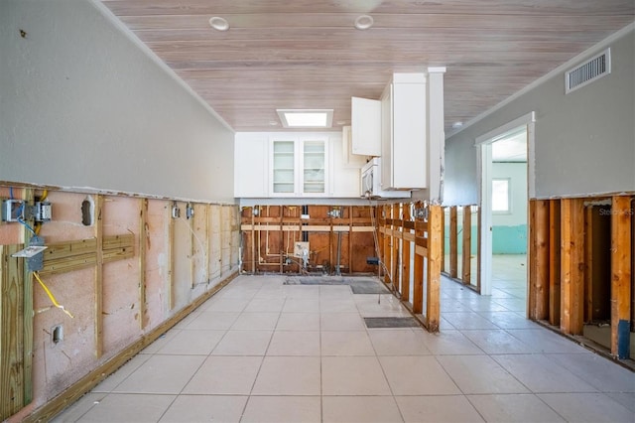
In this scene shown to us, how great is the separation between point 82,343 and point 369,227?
4.49 metres

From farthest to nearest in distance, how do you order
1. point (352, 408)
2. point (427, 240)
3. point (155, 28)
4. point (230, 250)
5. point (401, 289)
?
point (230, 250), point (401, 289), point (427, 240), point (155, 28), point (352, 408)

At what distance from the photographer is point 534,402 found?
6.05 feet

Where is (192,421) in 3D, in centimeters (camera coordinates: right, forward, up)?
(-73, 167, -124)

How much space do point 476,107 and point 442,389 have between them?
143 inches

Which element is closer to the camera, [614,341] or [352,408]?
[352,408]

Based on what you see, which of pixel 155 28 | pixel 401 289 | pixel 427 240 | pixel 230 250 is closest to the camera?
pixel 155 28

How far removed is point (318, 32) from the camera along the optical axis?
2338mm

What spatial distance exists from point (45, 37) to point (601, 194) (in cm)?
418

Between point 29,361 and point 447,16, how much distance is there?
3.50 meters

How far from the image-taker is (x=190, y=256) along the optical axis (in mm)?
3447

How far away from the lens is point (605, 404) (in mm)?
1834

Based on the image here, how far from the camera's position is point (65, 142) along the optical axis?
1.76 meters

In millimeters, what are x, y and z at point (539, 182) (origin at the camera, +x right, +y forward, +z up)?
(2531, 3236, 334)

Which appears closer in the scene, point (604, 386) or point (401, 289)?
point (604, 386)

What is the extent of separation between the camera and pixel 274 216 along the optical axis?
5.52 metres

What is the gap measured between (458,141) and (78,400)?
18.8ft

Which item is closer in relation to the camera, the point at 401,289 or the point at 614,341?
the point at 614,341

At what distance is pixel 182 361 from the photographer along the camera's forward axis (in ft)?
7.63

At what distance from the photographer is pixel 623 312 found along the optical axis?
2.31 metres

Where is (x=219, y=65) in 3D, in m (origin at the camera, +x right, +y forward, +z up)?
(-0.98, 2.86, 1.47)

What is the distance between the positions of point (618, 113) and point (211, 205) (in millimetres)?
4492

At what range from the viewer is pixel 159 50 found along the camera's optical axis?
2574 mm
